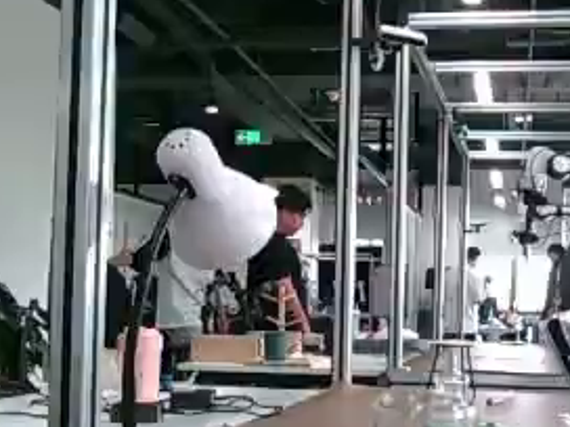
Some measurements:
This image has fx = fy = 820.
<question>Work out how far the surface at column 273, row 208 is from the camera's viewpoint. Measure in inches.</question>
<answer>34.0 inches</answer>
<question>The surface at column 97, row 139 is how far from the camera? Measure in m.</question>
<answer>0.890 metres</answer>
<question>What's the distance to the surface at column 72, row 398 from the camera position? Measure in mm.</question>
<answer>856 millimetres</answer>
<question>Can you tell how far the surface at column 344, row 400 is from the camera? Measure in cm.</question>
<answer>169.4 centimetres</answer>
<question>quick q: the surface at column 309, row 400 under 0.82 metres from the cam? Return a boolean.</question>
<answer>false</answer>
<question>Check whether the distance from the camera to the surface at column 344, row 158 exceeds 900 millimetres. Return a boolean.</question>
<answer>true</answer>
